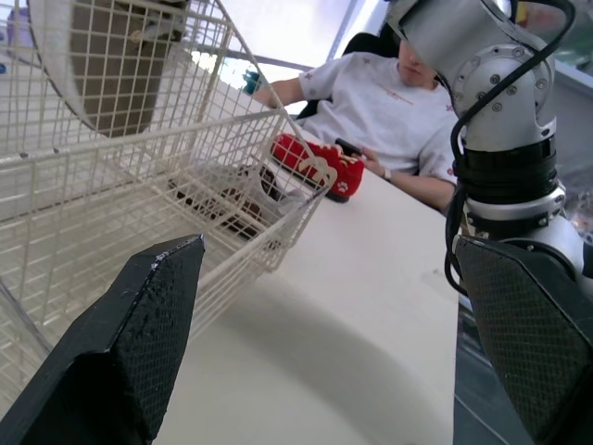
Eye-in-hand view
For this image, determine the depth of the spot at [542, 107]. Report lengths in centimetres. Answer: 22.7cm
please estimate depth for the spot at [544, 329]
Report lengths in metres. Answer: 0.066m
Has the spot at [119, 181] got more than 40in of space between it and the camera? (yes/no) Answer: No
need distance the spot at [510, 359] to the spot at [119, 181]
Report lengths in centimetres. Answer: 37.2cm
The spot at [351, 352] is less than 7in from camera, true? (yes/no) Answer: No
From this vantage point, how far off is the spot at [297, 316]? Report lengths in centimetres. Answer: 34.2cm
